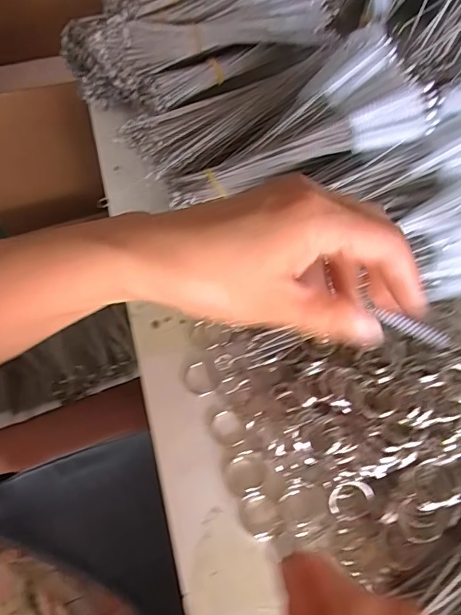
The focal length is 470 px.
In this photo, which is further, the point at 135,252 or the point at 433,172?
the point at 433,172

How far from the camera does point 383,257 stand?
20.5cm

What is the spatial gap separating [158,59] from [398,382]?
0.343 metres

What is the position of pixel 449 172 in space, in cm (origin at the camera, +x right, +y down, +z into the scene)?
(16.0, -9.8, 34.0)

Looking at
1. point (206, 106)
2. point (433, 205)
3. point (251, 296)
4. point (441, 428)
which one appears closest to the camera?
point (251, 296)

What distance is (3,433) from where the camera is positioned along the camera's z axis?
1.985 feet

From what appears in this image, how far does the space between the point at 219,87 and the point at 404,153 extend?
0.645 ft

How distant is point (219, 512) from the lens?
11.51 inches

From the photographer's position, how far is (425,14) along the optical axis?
42.9 centimetres

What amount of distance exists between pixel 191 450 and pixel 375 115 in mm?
268

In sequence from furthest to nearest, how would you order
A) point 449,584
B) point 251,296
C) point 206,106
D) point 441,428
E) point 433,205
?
point 206,106 → point 433,205 → point 441,428 → point 449,584 → point 251,296

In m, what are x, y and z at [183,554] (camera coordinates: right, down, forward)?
(-0.029, 0.149, 0.283)

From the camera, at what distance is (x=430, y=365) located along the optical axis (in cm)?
30.0

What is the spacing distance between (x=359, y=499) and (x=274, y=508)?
0.171 ft

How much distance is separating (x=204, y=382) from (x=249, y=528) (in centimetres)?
9.8

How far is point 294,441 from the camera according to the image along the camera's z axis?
0.299m

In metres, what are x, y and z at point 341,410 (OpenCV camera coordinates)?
(0.071, 0.066, 0.300)

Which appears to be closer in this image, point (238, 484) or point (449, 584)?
point (449, 584)

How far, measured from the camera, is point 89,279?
0.716ft

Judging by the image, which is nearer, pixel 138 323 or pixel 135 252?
pixel 135 252

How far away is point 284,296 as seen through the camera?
0.205 metres

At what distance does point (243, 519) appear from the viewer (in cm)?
28.8

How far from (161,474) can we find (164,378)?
66 millimetres
